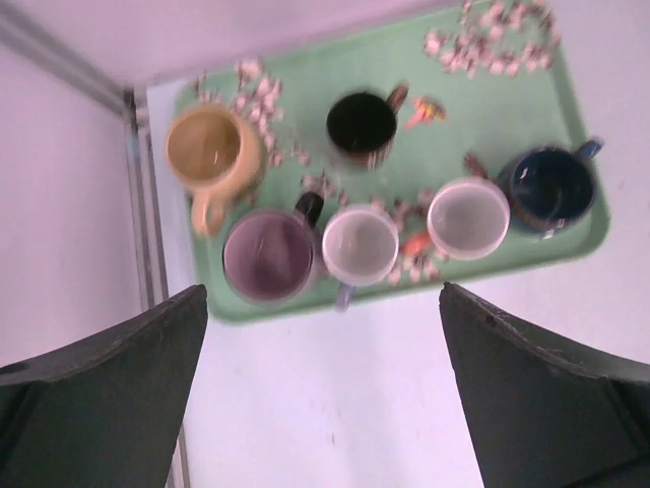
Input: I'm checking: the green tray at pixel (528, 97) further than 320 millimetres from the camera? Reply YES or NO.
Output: YES.
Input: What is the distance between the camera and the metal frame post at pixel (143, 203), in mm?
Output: 518 millimetres.
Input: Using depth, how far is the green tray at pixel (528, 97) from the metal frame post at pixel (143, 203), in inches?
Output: 19.0 inches.
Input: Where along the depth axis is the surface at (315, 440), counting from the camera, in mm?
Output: 436 millimetres.
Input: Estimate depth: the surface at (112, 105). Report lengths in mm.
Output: 526 millimetres.
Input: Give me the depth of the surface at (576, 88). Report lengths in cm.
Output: 43.1 centimetres.
